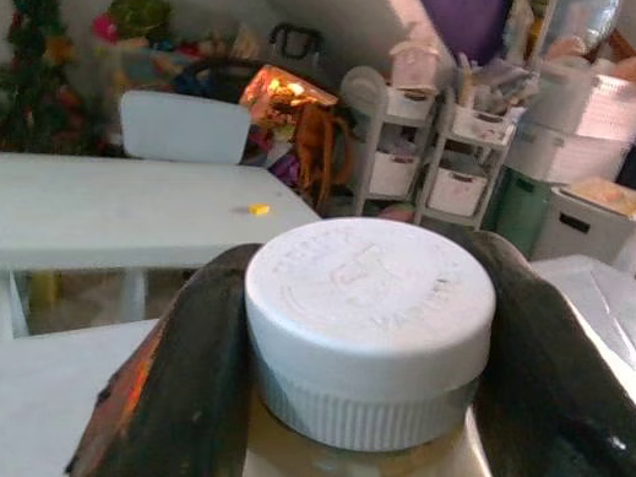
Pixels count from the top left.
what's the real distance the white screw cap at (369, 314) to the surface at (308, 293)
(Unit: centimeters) Roughly 1.0 centimeters in a straight line.
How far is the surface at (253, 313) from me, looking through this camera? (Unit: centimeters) The depth is 6.9 centimeters.
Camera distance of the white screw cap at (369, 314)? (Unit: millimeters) That's 66 millimeters.
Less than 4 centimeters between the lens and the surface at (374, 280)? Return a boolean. False
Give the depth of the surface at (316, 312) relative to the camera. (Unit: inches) Estimated at 2.6 inches.
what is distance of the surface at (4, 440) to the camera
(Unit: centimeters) The camera is 19.2 centimeters from the surface at (4, 440).
